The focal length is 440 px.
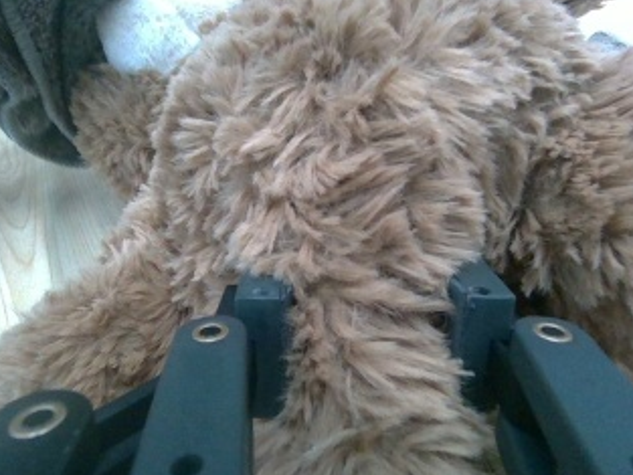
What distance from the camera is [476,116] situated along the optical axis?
0.290 feet

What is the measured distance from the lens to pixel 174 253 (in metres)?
0.10

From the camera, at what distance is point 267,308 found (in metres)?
0.08

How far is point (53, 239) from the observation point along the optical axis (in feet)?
0.79

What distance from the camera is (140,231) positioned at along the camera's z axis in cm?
11.2

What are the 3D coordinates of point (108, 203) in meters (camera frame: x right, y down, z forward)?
(-0.122, -0.020, 0.257)

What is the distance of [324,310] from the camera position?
81 mm

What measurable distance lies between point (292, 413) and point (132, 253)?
57 millimetres

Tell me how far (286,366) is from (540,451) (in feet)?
0.14

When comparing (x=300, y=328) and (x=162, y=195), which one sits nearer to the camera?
(x=300, y=328)

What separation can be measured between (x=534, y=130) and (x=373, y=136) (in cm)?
3.5

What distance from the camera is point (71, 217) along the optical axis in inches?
10.02

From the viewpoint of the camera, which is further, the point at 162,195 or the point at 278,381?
the point at 162,195

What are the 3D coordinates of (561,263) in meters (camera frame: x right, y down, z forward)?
(0.051, 0.005, 0.091)

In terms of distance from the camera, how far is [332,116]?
0.09 meters

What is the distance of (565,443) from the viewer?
0.174ft

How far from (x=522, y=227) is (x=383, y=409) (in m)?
0.05

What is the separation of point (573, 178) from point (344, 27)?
5.6 centimetres

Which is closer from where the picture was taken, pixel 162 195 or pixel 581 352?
pixel 581 352

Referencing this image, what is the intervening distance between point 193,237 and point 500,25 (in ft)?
0.27

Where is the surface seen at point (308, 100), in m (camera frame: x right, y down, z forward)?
(-0.002, -0.028, 0.090)
